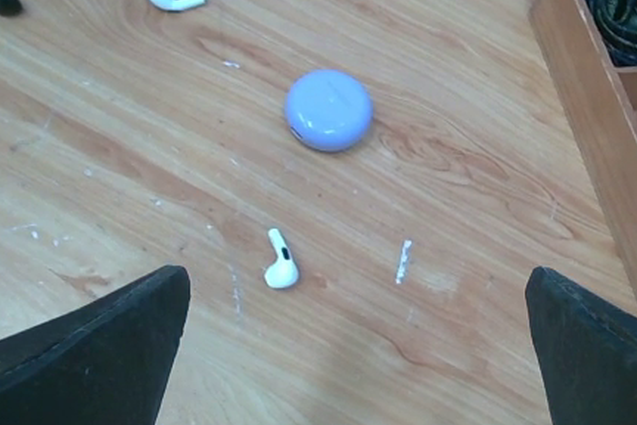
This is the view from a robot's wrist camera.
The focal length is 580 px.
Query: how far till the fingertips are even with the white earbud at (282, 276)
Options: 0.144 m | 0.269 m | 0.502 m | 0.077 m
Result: 0.077 m
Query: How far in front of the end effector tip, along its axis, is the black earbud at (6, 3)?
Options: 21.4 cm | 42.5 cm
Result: 21.4 cm
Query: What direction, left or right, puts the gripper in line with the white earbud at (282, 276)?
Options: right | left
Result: left
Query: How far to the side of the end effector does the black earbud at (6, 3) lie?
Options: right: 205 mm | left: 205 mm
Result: left: 205 mm
